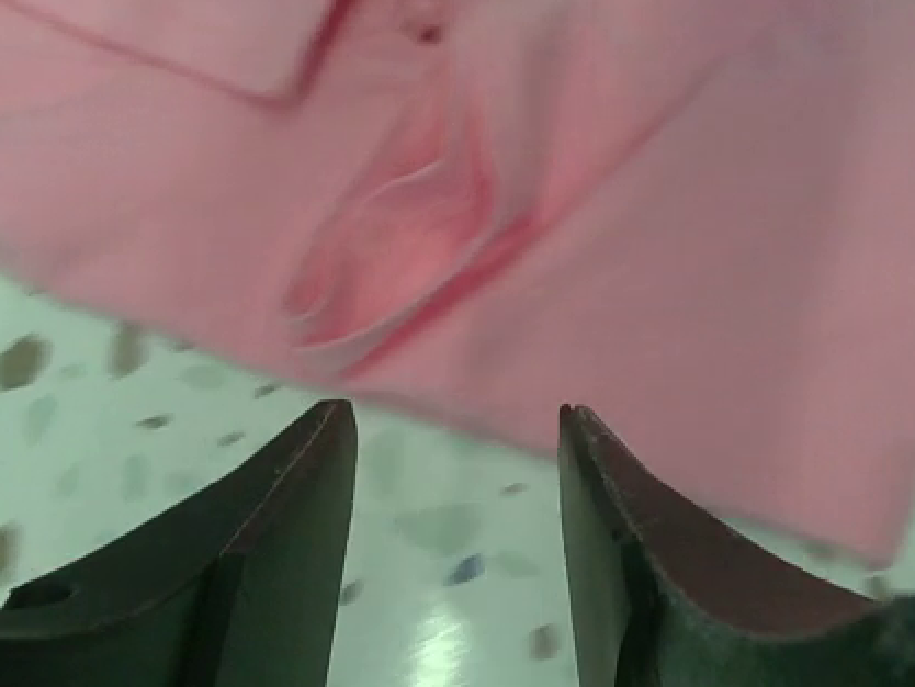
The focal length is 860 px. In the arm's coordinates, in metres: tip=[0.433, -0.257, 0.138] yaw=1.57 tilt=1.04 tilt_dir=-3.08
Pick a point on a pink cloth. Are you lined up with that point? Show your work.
Pink cloth: at (459, 102)
Where the gripper would land if it went straight down: (508, 433)
Gap right in the image ≈ -0.015 m
Gap up in the image ≈ 0.104 m
Image right, in the arm's axes = (cos(yaw), sin(yaw)) = (cos(1.57), sin(1.57)) = (0.001, 1.000)
Image up, in the arm's axes = (-sin(yaw), cos(yaw)) = (-1.000, 0.001)
Move = gap right × image right + gap up × image up = -0.015 × (0.001, 1.000) + 0.104 × (-1.000, 0.001) = (-0.104, -0.015) m
Target = tip + move = (0.433, -0.257) + (-0.104, -0.015) = (0.329, -0.272) m
Length of the move = √((-0.104)² + (-0.015)²) = 0.105 m
Lined up (within 0.02 m)? 0.105 ≥ 0.02, so no
